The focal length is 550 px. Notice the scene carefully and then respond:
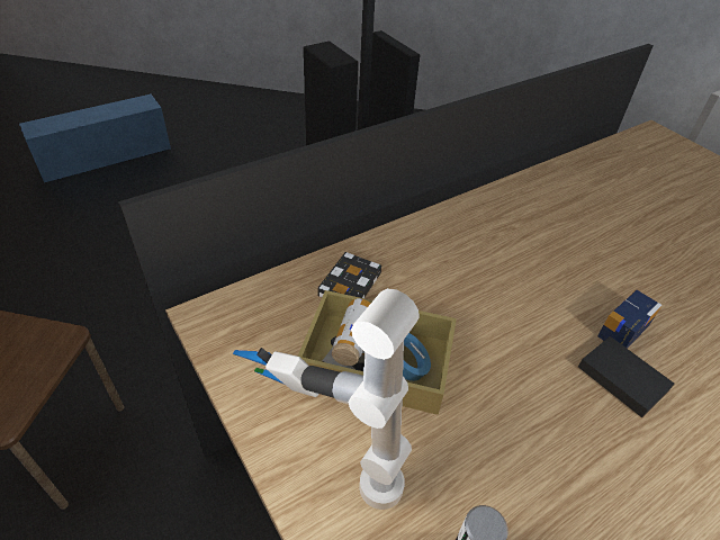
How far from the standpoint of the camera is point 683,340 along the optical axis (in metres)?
1.28

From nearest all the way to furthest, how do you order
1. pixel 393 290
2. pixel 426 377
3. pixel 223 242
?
pixel 393 290 → pixel 426 377 → pixel 223 242

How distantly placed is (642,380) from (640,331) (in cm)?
13.7

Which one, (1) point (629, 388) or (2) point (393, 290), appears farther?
(1) point (629, 388)

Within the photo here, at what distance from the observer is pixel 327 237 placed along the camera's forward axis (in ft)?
5.28

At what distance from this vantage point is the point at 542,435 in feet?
3.56

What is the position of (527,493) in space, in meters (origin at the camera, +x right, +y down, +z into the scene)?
(0.306, 0.409, 1.001)

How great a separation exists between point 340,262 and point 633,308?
2.266ft

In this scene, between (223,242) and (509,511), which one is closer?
(509,511)

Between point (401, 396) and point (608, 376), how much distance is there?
608mm

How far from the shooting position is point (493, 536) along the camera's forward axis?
2.715 ft

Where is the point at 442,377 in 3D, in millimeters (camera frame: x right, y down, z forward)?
(164, 213, 1085)

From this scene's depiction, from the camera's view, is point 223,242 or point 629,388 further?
point 223,242

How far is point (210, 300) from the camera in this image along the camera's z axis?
1302 millimetres

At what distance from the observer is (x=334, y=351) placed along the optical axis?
1101 mm

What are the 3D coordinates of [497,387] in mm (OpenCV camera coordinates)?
(293, 250, 1162)

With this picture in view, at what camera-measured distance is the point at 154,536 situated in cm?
178.2

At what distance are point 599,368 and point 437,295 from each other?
396 mm

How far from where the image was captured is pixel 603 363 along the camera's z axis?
1.18 m

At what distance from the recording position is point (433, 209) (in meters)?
1.59

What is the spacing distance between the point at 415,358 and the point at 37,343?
1275 mm

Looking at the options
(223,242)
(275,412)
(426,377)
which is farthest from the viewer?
(223,242)

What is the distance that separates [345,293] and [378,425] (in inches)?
22.17
